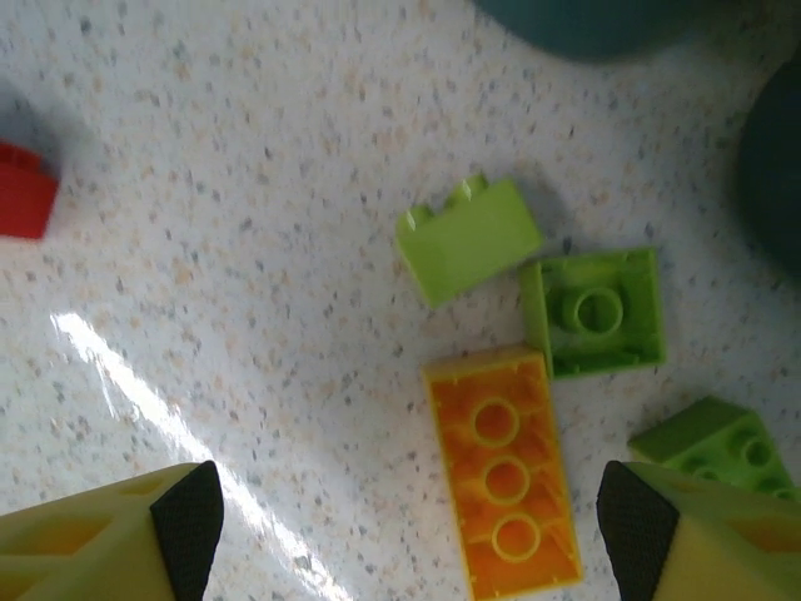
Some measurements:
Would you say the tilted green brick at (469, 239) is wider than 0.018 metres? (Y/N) Y
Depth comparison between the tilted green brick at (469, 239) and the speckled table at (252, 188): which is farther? the speckled table
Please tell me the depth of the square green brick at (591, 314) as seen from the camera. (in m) 0.132 metres
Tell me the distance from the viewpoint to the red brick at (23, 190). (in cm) 12.9 centimetres
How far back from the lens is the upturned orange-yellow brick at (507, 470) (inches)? 5.1 inches
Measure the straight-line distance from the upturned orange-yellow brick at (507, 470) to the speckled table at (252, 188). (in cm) 10.8 centimetres
